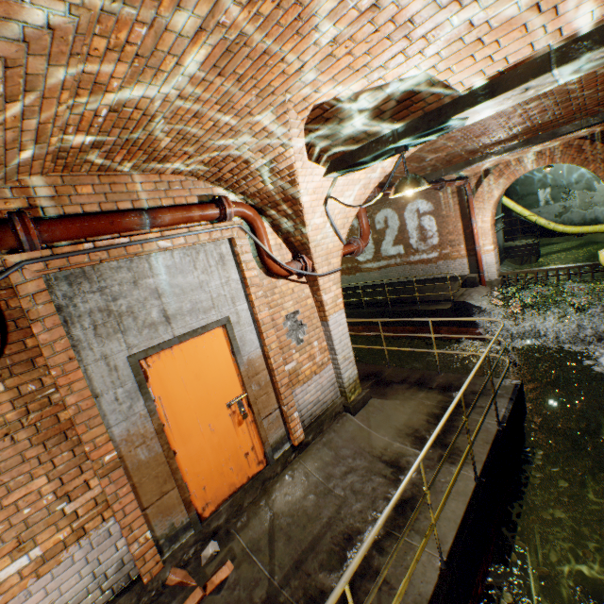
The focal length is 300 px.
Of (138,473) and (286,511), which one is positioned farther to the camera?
(286,511)

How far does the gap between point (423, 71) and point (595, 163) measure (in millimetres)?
10569

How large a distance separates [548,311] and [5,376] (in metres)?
12.3

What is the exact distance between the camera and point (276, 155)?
325 centimetres

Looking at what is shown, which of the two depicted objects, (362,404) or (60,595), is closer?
(60,595)

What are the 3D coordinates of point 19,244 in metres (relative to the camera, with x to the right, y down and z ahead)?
(-2.36, -0.48, 2.53)

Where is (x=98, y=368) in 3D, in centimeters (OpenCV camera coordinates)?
(-198, 65, 294)

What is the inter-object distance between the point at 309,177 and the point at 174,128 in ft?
5.35

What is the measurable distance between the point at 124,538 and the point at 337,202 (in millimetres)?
4801

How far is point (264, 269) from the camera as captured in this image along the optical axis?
4516 mm

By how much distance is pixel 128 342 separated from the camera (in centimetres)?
313

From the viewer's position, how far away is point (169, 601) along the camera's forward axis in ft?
10.1

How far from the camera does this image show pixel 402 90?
2.52 meters

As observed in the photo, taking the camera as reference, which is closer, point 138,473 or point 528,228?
point 138,473

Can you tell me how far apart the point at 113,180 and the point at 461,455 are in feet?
18.8

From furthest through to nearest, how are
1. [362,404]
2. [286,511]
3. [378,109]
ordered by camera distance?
1. [362,404]
2. [286,511]
3. [378,109]

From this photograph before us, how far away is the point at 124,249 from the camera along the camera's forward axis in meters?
3.07

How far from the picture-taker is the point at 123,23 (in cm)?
145

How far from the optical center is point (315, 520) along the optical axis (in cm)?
383

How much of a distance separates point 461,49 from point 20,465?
4.78m

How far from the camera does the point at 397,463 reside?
444 cm

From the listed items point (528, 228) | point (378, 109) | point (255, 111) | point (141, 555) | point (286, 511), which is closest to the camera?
point (255, 111)

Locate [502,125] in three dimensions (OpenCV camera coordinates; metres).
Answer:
(3.65, -3.22, 5.50)
